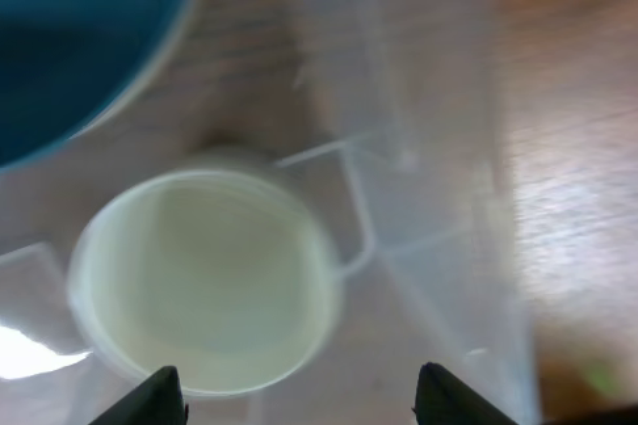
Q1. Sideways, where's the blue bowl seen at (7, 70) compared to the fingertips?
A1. left: 0.117 m

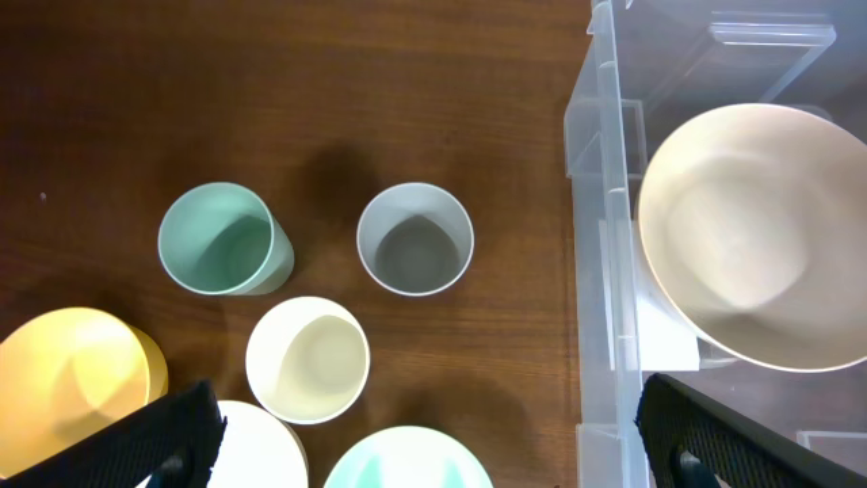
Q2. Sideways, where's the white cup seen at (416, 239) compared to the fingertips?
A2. left: 0.015 m

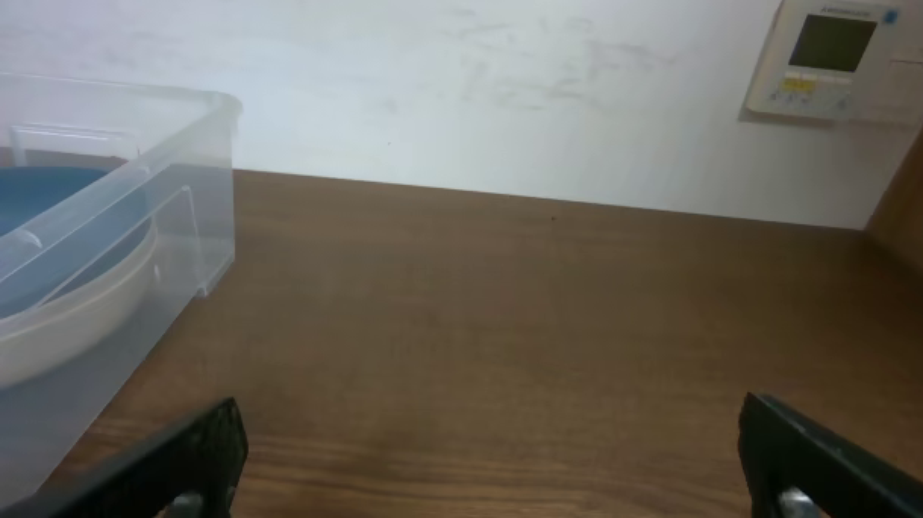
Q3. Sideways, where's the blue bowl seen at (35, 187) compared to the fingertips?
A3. left: 0.338 m

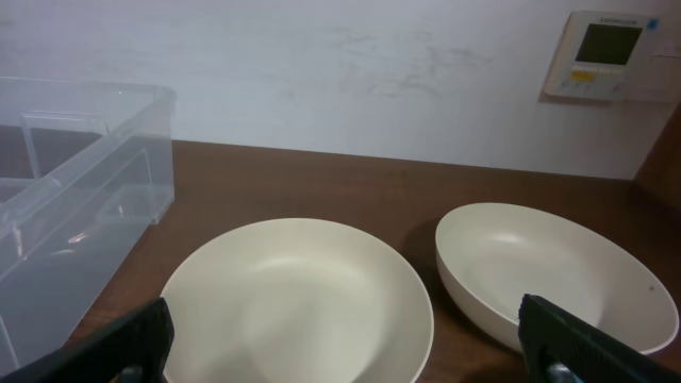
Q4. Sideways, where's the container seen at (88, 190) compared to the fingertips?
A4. left: 0.183 m

